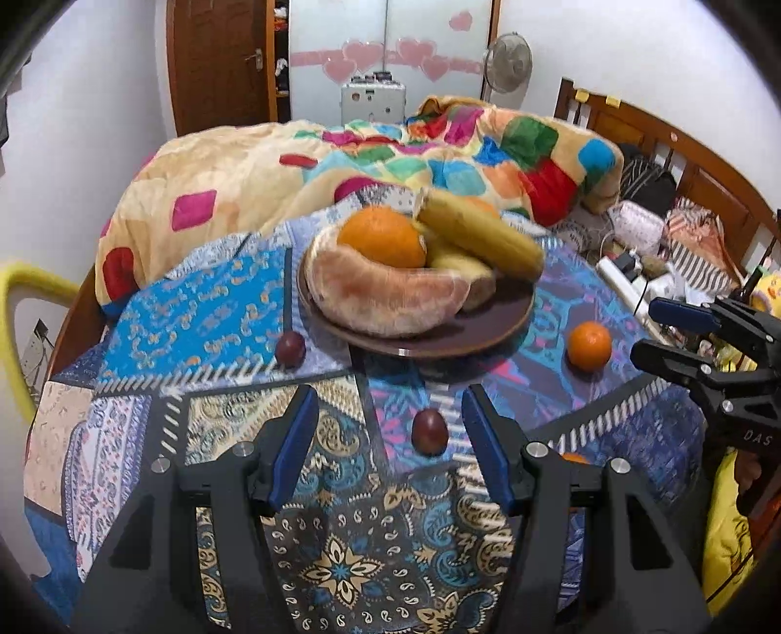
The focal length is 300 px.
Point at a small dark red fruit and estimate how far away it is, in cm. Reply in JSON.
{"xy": [429, 427], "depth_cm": 15.1}
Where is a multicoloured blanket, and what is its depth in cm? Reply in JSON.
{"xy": [215, 183], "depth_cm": 45.7}
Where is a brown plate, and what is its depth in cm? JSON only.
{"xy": [486, 326], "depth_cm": 20.1}
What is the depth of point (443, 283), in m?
0.188
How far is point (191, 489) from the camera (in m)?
0.056
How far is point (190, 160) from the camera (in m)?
0.482
